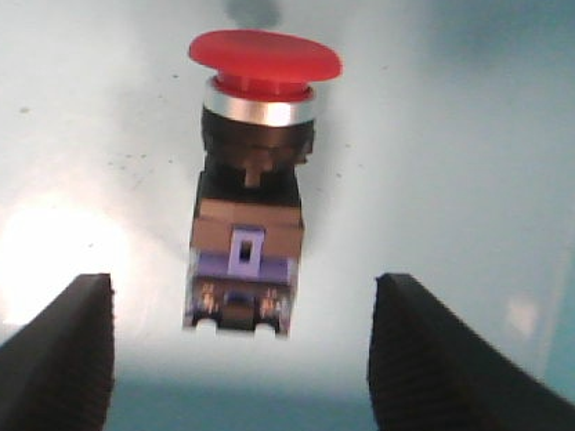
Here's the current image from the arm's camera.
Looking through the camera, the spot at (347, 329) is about 22.8 cm away.
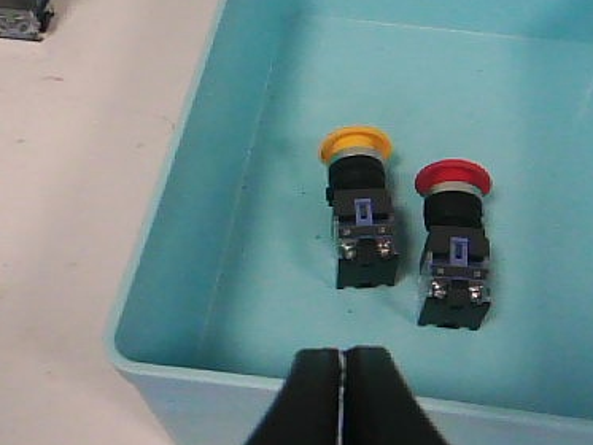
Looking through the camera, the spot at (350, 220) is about 36.8 cm away.
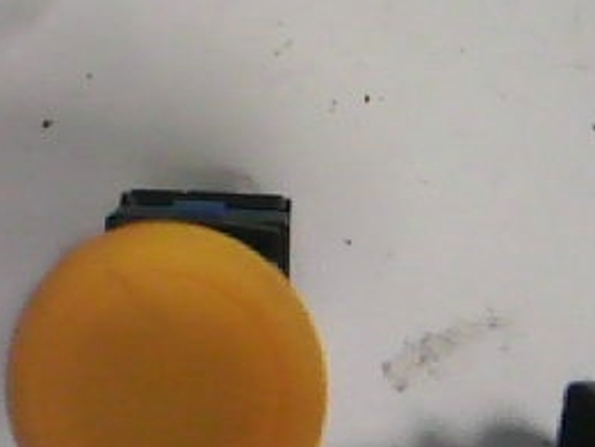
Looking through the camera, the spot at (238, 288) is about 14.7 cm away.
